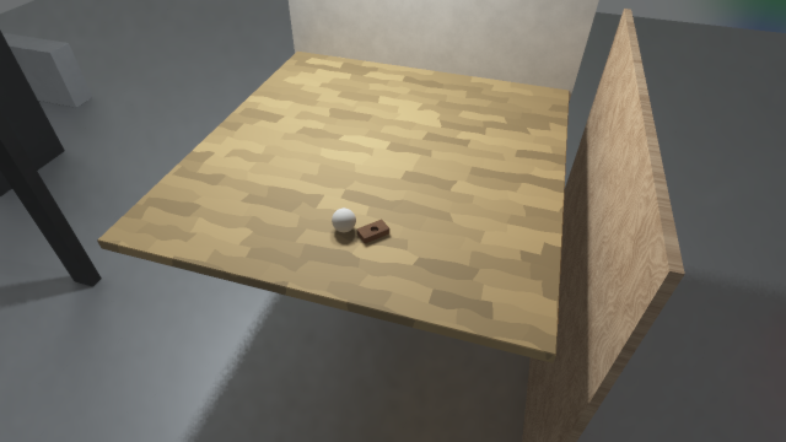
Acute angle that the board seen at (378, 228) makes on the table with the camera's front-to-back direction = 58 deg
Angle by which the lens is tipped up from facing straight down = 47 deg
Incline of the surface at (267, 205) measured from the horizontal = 0 deg
